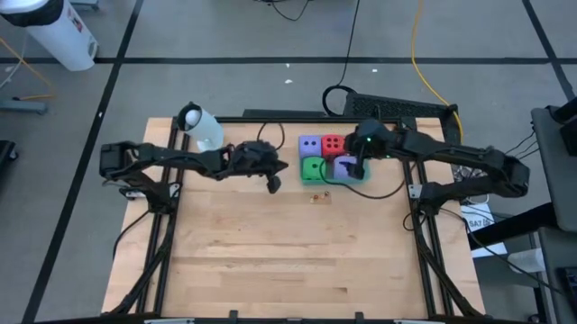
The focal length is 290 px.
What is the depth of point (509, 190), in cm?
67.2
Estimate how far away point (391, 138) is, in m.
0.753
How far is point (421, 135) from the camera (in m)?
0.729
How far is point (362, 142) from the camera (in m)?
0.828
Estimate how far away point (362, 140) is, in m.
0.829
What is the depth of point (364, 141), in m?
0.830
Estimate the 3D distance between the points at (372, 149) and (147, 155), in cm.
58.8
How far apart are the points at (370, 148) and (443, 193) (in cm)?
26.9
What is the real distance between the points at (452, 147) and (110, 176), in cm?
82.6
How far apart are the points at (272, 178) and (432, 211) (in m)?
0.526
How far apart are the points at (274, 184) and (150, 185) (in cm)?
36.5
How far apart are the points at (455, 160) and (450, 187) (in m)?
0.186
